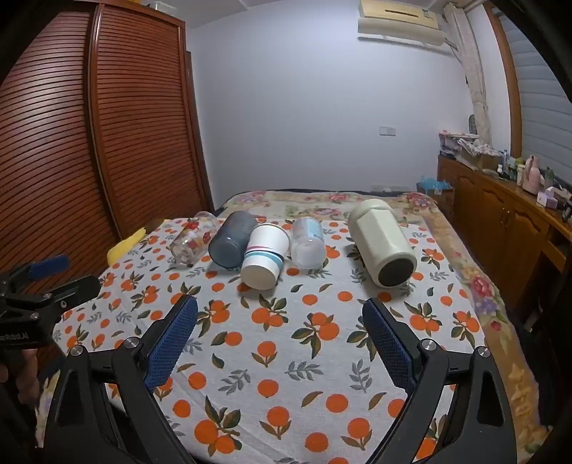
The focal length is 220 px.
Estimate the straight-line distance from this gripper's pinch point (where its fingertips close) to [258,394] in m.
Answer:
0.131

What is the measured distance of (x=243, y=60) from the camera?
1695 millimetres

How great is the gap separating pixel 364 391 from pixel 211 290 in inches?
10.07

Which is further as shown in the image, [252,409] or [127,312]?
[127,312]

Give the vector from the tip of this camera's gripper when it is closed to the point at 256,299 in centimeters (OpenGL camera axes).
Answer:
(-3.5, -5.2, -17.1)

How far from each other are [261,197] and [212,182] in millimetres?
1310

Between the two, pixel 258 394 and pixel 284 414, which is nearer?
pixel 284 414

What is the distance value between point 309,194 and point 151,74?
50.66 inches

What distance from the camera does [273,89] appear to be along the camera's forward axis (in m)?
1.828

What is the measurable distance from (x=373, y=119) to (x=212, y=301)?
2.180 meters

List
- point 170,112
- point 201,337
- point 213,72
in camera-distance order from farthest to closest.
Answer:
point 213,72 → point 170,112 → point 201,337

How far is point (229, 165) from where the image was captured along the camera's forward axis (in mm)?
2339

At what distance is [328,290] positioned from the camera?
0.304 meters

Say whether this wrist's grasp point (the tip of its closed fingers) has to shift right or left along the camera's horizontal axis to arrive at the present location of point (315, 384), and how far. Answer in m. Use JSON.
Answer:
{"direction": "right", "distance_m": 0.034}

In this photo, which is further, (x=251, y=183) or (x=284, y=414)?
(x=251, y=183)

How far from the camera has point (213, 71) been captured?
1.796m

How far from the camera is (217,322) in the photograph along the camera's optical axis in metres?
0.263

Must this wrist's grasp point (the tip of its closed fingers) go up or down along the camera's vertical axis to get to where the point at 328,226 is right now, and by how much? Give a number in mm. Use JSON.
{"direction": "up", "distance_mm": 58}

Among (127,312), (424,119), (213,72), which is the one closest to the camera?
(127,312)

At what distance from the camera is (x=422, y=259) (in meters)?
0.333

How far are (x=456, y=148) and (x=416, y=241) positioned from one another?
1839 mm

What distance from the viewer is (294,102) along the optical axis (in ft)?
6.126

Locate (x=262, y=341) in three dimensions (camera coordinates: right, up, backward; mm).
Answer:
(-21, -123, -236)

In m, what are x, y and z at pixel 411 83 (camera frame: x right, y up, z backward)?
(1.291, 1.507, -1.475)

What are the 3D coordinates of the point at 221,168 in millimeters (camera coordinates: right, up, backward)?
(-682, 788, -2381)

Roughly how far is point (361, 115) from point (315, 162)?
0.693 meters

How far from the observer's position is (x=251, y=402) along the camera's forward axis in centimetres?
16.8
